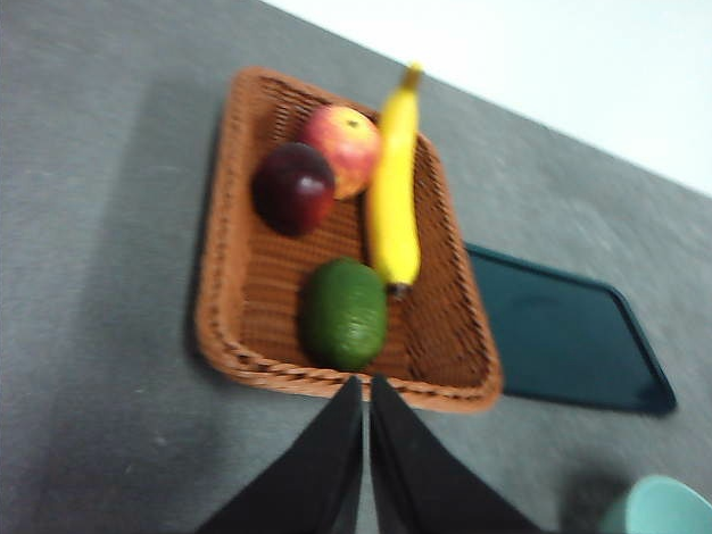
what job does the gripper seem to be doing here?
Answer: picking or placing fruit
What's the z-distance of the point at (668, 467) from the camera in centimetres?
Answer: 45.4 cm
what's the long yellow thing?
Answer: a banana
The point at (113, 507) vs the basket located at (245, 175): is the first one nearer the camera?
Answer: yes
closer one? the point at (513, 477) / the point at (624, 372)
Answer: the point at (513, 477)
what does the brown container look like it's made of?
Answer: it looks like woven wicker.
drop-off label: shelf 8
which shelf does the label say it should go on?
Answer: shelf 8
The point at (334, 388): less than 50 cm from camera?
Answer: yes
